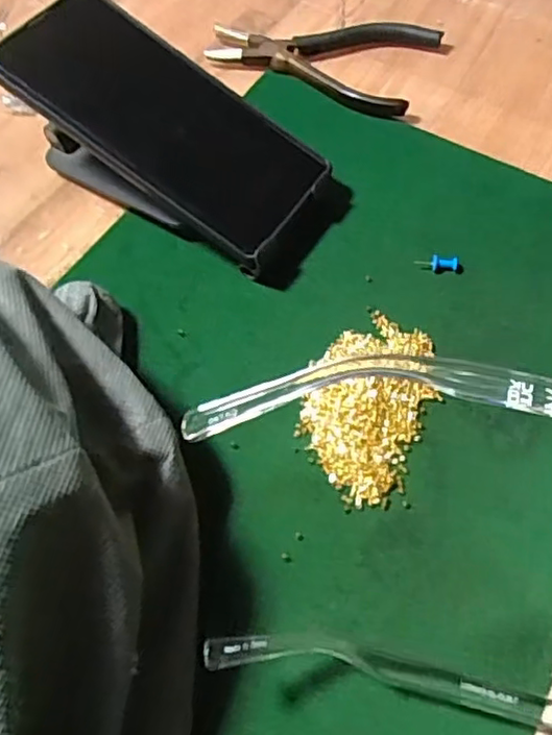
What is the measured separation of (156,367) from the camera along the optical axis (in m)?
0.328

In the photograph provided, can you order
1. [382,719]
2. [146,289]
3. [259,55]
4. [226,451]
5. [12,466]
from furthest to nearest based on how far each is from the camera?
[259,55]
[146,289]
[226,451]
[382,719]
[12,466]

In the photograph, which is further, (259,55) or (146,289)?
(259,55)

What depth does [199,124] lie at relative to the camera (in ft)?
1.119

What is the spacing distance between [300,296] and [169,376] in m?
0.073

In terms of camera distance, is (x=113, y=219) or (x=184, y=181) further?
(x=113, y=219)

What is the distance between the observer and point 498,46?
1.333 ft

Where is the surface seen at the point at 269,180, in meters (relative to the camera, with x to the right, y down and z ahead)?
(-0.003, -0.097, 0.338)

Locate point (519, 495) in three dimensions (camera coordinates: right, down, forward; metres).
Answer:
(0.105, 0.054, 0.286)

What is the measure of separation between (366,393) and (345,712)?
12.1cm

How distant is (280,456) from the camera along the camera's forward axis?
0.303 m

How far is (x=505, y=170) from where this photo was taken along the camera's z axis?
1.175 ft

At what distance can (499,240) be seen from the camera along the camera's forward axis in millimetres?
338

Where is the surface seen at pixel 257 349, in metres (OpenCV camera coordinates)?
(-0.008, -0.010, 0.327)

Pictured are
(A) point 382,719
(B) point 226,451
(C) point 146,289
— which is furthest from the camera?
(C) point 146,289

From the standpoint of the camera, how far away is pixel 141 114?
336 mm

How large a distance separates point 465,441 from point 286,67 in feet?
0.844

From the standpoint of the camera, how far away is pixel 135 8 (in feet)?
1.462

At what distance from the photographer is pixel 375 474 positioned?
11.46 inches

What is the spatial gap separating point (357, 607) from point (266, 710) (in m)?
0.047

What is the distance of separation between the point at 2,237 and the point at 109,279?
70 millimetres

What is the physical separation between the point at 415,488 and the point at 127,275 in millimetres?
179

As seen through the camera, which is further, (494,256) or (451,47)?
(451,47)
